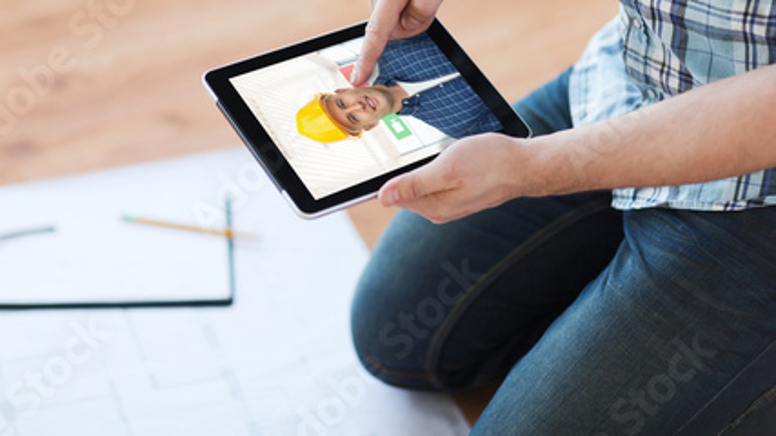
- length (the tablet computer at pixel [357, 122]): 0.25 m.
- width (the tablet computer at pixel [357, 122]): 0.16 m.
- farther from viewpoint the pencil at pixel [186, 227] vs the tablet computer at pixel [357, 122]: The pencil.
